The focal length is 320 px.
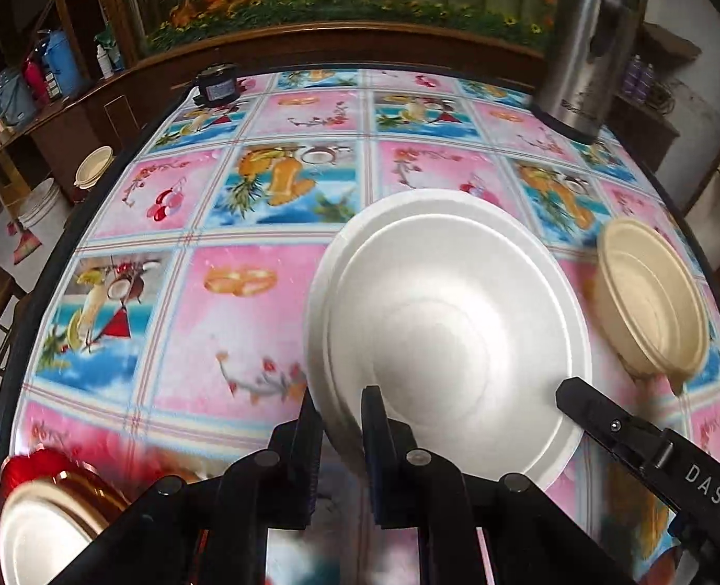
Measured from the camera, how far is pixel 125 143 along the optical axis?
3.280ft

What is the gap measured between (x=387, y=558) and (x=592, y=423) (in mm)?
120

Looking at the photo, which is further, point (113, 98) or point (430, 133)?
point (113, 98)

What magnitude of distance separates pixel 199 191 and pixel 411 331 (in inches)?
9.32

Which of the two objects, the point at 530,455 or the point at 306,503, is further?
the point at 530,455

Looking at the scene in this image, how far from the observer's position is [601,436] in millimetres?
103

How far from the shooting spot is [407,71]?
0.448m

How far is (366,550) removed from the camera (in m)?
0.125

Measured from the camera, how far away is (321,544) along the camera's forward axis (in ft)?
0.414

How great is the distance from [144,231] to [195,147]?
0.137 metres

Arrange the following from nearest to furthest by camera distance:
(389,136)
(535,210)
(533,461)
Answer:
(533,461)
(535,210)
(389,136)

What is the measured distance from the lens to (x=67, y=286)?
0.209 metres

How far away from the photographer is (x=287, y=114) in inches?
13.86

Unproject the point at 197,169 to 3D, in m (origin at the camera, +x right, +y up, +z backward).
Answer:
(-0.167, 0.132, -0.290)

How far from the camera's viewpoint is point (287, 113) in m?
0.352

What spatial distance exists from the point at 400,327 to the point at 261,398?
88mm

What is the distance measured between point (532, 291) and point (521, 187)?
172 mm

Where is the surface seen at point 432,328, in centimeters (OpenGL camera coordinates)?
(3.9, -1.9, -16.8)

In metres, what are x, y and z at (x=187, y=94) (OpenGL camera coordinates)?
(-0.290, 0.351, -0.423)

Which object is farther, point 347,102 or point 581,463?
point 347,102

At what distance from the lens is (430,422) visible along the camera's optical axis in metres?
0.146

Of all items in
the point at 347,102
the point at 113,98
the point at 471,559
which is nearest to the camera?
the point at 471,559

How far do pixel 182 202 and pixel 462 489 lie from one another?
30.4 centimetres
